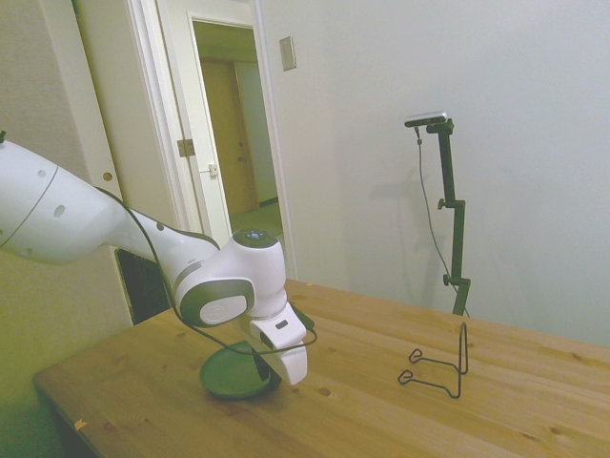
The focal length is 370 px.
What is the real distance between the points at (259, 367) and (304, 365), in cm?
15.1
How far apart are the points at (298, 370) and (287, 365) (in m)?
0.029
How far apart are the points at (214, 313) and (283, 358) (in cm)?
14.1
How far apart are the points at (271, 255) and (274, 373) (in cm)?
25.9
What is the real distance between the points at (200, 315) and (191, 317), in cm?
1.5
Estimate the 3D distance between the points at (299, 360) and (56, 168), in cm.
43.9
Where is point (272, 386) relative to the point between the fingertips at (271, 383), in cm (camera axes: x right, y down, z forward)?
0.5, -0.5, -3.0
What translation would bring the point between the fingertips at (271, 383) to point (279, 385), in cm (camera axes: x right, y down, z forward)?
1.9, -0.7, -2.6
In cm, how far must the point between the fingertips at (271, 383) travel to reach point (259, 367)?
4.3
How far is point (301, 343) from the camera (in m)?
0.624
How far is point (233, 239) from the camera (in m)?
0.573
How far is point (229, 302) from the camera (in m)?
0.547
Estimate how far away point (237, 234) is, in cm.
58.0
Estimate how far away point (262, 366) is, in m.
0.746
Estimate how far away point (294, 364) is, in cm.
61.2
